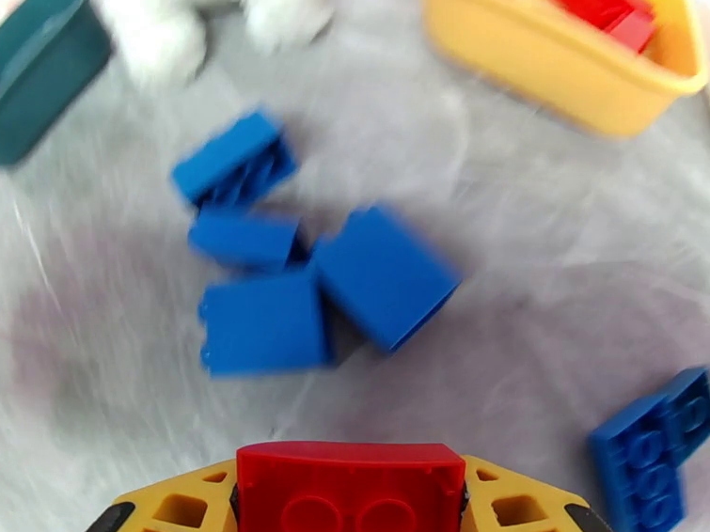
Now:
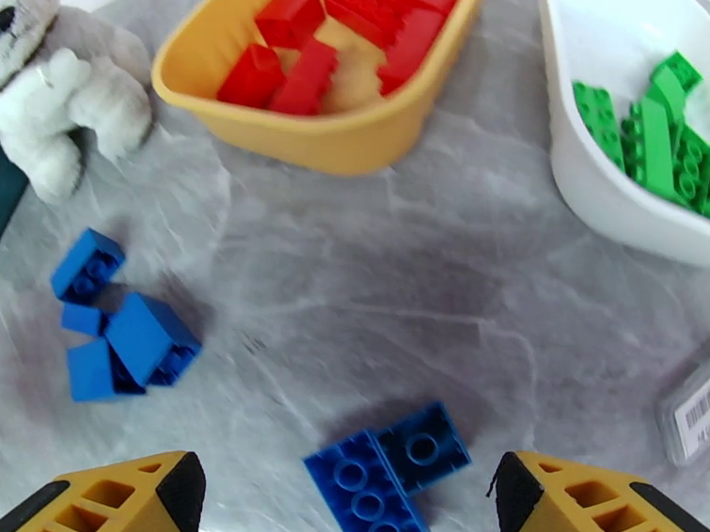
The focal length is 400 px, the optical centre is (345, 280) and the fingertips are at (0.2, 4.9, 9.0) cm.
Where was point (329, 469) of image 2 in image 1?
[625, 447]
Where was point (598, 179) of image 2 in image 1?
out of view
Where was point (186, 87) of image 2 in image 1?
out of view
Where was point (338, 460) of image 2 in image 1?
[634, 436]
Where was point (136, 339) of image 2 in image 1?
[395, 279]
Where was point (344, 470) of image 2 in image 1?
[638, 445]
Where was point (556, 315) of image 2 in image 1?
out of view
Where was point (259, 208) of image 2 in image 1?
[506, 142]
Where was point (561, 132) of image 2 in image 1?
out of view
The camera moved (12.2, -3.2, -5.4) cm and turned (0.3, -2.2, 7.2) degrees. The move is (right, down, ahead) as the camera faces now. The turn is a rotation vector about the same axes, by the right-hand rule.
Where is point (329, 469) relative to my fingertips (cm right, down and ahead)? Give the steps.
In image 1: (625, 447)
Lens distortion: too large to triangulate
Estimated depth ≈ 15.7 cm
Right of the camera ≈ -0.7 cm
Down from the camera ≈ 8.1 cm
From the fingertips = (right, down, depth) - fingertips = (-0.7, 8.1, 15.7) - (0.2, 4.9, 9.0) = (-0.9, 3.2, 6.7) cm
Between the fingers? no
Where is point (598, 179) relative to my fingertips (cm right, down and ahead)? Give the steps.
In image 1: out of view, so can't triangulate
Estimated depth ≈ 13.2 cm
Right of the camera ≈ 10.3 cm
Down from the camera ≈ -4.1 cm
From the fingertips = (right, down, depth) - fingertips = (10.3, -4.1, 13.2) - (0.2, 4.9, 9.0) = (10.1, -9.0, 4.2) cm
Between the fingers? no
